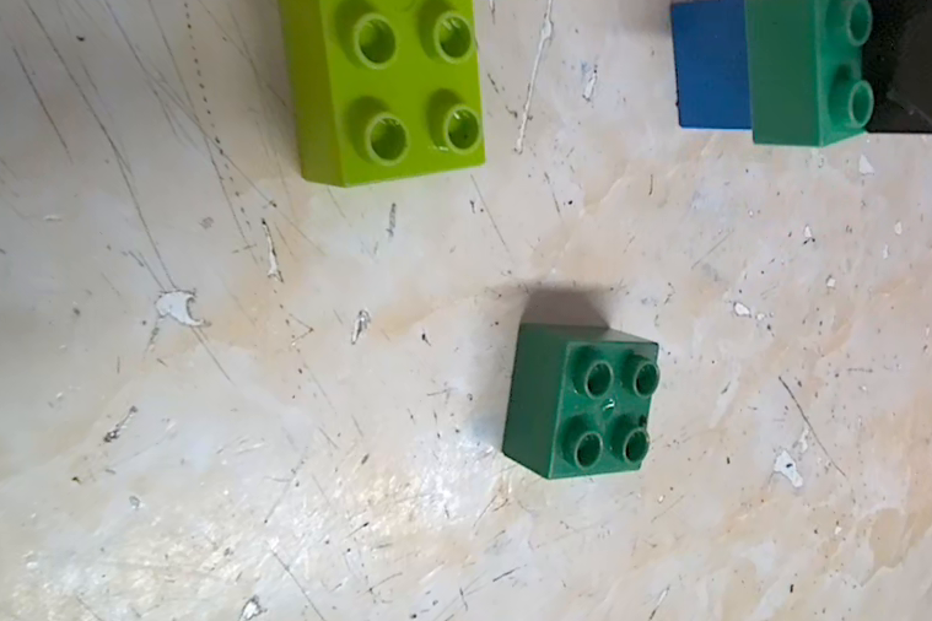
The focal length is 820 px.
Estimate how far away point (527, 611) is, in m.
0.22
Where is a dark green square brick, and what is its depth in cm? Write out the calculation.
Location: (582, 398)
Edges: (567, 479), (592, 328)
Size in pixels = sqrt((592 - 567)^2 + (479 - 328)^2) = 153 px
True size: about 3.4 cm
Depth = focal length * true size / size in pixels = 820 * 3.4 / 153 = 18.2 cm
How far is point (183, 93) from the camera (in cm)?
14.6
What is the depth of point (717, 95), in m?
0.22
